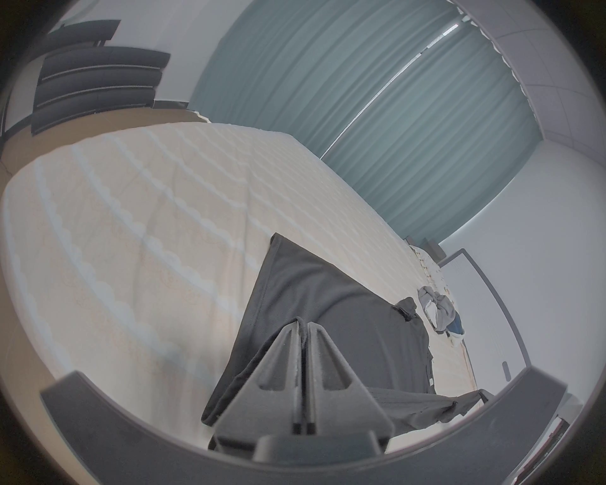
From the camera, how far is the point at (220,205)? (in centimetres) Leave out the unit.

25

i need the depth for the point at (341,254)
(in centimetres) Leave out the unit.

41

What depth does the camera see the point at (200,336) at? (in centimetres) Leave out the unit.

13

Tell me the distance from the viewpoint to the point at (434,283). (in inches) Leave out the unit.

40

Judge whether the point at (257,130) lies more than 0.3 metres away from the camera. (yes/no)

Yes.

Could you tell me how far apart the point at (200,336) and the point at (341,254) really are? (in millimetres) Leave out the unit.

347

